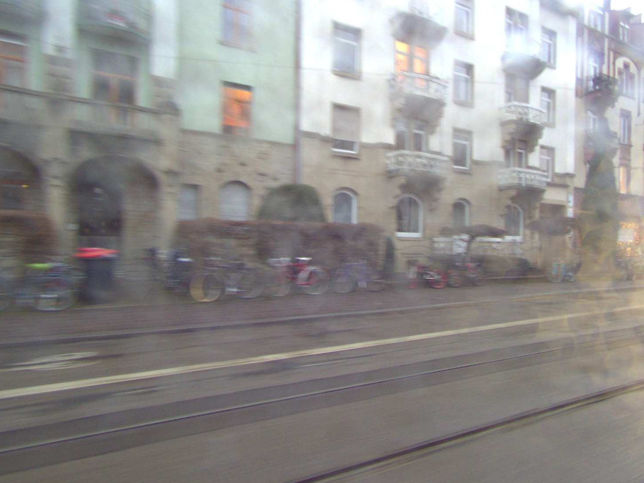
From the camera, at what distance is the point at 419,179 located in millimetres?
21187

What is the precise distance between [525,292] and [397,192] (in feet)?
28.1

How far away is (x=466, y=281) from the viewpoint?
14.7 meters

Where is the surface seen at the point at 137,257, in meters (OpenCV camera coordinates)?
(-6.19, 0.51, 14.67)

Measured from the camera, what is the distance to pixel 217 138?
1656 cm

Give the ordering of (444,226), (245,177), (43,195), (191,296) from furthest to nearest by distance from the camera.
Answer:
(444,226) > (245,177) > (43,195) > (191,296)

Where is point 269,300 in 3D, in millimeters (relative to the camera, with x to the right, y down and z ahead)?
(-1256, 1367, 10482)

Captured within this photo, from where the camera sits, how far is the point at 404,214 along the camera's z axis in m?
22.0

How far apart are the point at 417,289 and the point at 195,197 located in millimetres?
8811

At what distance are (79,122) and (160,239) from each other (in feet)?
12.8

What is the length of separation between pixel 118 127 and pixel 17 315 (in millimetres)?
6616

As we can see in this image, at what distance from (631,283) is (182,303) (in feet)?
53.6

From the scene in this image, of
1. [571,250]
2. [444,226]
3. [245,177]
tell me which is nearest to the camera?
[245,177]

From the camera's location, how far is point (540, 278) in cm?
1677

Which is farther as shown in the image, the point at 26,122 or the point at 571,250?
the point at 571,250

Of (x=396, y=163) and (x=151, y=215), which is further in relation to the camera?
(x=396, y=163)

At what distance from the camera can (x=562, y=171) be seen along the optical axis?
27260 mm

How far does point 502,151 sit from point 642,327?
58.7ft

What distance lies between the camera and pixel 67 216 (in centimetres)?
1377

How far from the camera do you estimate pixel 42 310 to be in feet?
28.5

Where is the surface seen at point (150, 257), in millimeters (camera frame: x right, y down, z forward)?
(-5560, 489, 14159)

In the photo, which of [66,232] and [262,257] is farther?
[66,232]

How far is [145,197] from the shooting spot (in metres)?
14.9
